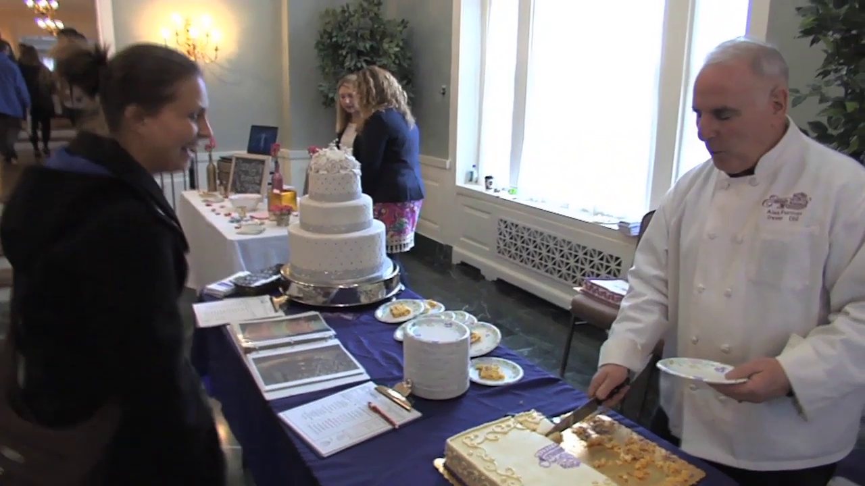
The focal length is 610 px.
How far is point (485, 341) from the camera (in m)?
1.660
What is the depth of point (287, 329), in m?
1.709
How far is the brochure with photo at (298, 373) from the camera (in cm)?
151.1
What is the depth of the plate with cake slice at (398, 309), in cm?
184.8
